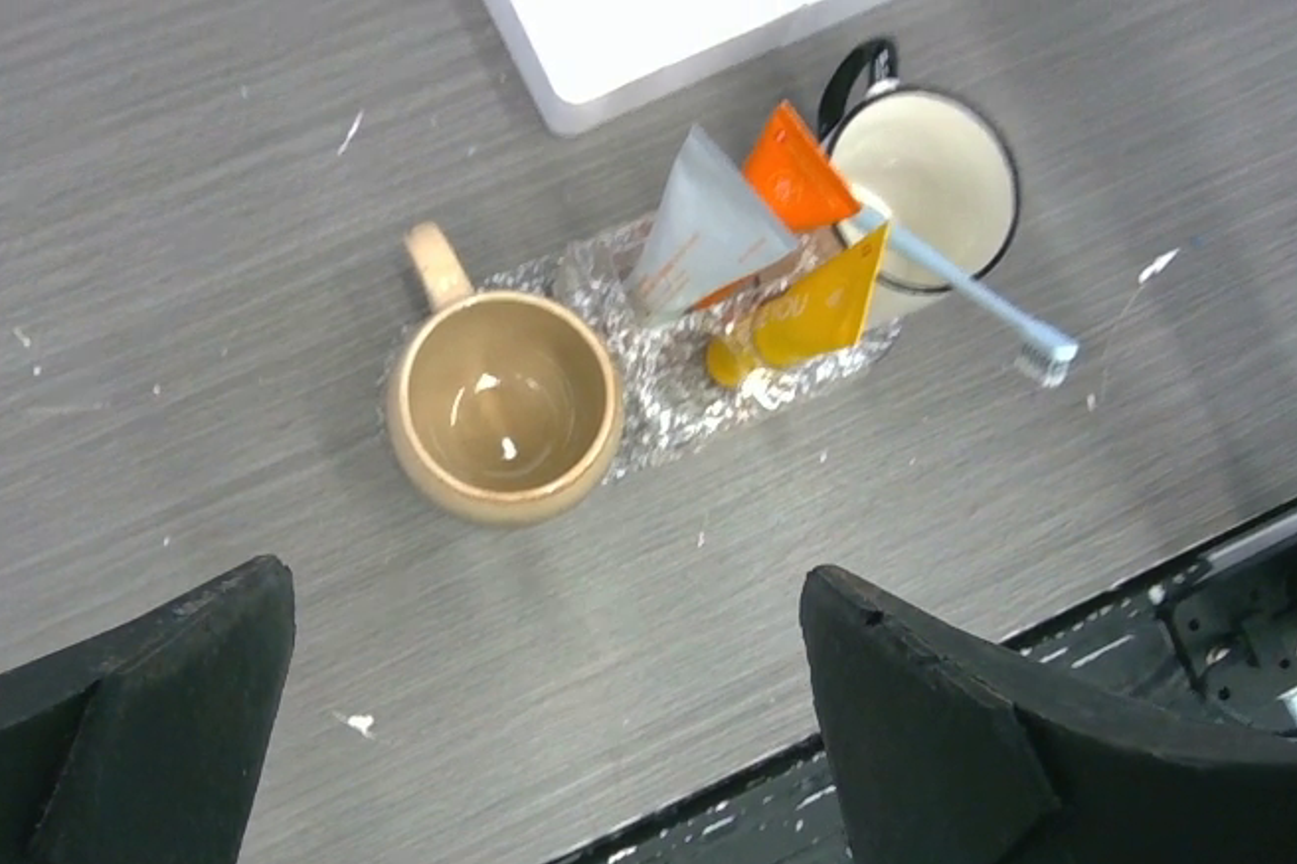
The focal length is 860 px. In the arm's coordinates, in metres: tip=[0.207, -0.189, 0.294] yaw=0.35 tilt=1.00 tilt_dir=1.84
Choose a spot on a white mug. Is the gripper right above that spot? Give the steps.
White mug: at (932, 171)
Going straight down, the gripper lands at: (481, 582)
Error right in the image ≈ 0.193 m
Error up in the image ≈ 0.181 m
Image right, in the arm's axes = (cos(yaw), sin(yaw)) = (cos(0.35), sin(0.35)) = (0.939, 0.343)
Image up, in the arm's axes = (-sin(yaw), cos(yaw)) = (-0.343, 0.939)
Move = error right * image right + error up * image up = 0.193 * (0.939, 0.343) + 0.181 * (-0.343, 0.939) = (0.119, 0.236) m
New position = tip + move = (0.207, -0.189) + (0.119, 0.236) = (0.326, 0.047) m
Distance to move = sqrt(0.119^2 + 0.236^2) = 0.264 m
Lined up (within 0.02 m)? 0.264 >= 0.02, so no
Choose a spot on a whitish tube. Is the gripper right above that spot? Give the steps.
Whitish tube: at (700, 224)
Going straight down, the gripper lands at: (481, 582)
Error right in the image ≈ 0.068 m
Error up in the image ≈ 0.123 m
Image right, in the arm's axes = (cos(yaw), sin(yaw)) = (cos(0.35), sin(0.35)) = (0.939, 0.343)
Image up, in the arm's axes = (-sin(yaw), cos(yaw)) = (-0.343, 0.939)
Move = error right * image right + error up * image up = 0.068 * (0.939, 0.343) + 0.123 * (-0.343, 0.939) = (0.022, 0.139) m
New position = tip + move = (0.207, -0.189) + (0.022, 0.139) = (0.229, -0.050) m
Distance to move = sqrt(0.022^2 + 0.139^2) = 0.141 m
Lined up (within 0.02 m)? 0.141 >= 0.02, so no
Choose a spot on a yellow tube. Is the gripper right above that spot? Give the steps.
Yellow tube: at (809, 309)
Going straight down, the gripper lands at: (481, 582)
Error right in the image ≈ 0.119 m
Error up in the image ≈ 0.104 m
Image right, in the arm's axes = (cos(yaw), sin(yaw)) = (cos(0.35), sin(0.35)) = (0.939, 0.343)
Image up, in the arm's axes = (-sin(yaw), cos(yaw)) = (-0.343, 0.939)
Move = error right * image right + error up * image up = 0.119 * (0.939, 0.343) + 0.104 * (-0.343, 0.939) = (0.076, 0.138) m
New position = tip + move = (0.207, -0.189) + (0.076, 0.138) = (0.283, -0.051) m
Distance to move = sqrt(0.076^2 + 0.138^2) = 0.158 m
Lined up (within 0.02 m)? 0.158 >= 0.02, so no
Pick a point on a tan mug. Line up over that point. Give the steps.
Tan mug: at (503, 406)
Going straight down, the gripper lands at: (481, 582)
Error right in the image ≈ 0.009 m
Error up in the image ≈ 0.086 m
Image right, in the arm's axes = (cos(yaw), sin(yaw)) = (cos(0.35), sin(0.35)) = (0.939, 0.343)
Image up, in the arm's axes = (-sin(yaw), cos(yaw)) = (-0.343, 0.939)
Move = error right * image right + error up * image up = 0.009 * (0.939, 0.343) + 0.086 * (-0.343, 0.939) = (-0.021, 0.084) m
New position = tip + move = (0.207, -0.189) + (-0.021, 0.084) = (0.186, -0.105) m
Distance to move = sqrt((-0.021)^2 + 0.084^2) = 0.087 m
Lined up before moving (within 0.02 m)? 0.087 >= 0.02, so no
